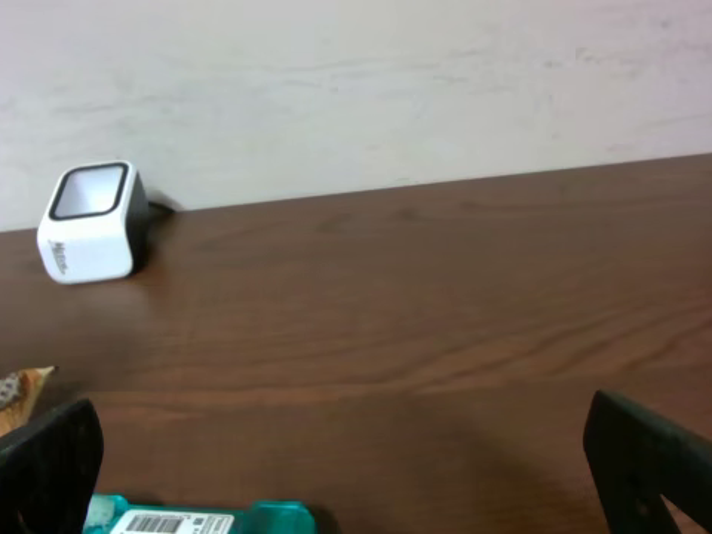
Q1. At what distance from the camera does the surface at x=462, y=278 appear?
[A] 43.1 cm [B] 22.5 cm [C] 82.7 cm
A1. A

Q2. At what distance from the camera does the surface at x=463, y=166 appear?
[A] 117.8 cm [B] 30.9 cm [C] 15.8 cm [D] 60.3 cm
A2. D

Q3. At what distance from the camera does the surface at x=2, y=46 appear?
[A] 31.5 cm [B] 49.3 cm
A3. B

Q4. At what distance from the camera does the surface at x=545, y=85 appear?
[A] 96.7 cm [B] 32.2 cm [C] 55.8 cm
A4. C

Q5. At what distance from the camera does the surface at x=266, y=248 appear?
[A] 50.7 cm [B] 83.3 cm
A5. A

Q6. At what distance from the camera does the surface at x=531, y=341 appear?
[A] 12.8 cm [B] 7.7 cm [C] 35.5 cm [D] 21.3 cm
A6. C

